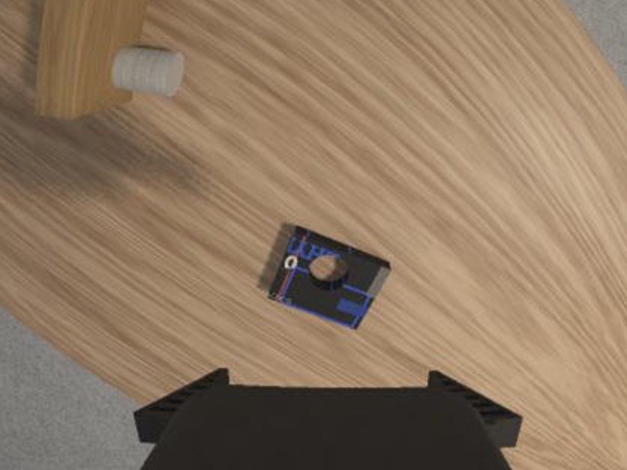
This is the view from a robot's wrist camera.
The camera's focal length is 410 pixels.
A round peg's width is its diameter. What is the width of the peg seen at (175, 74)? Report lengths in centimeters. 3.1
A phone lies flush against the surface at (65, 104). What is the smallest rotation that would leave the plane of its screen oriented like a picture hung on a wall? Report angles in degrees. 90
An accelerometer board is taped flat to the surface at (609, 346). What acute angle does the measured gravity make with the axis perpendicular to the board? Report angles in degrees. 0
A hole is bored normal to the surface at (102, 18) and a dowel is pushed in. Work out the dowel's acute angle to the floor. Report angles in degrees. 0
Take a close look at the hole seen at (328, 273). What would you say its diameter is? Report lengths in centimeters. 3.3
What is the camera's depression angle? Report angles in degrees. 65
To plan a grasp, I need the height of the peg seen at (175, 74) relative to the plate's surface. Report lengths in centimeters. 4.2
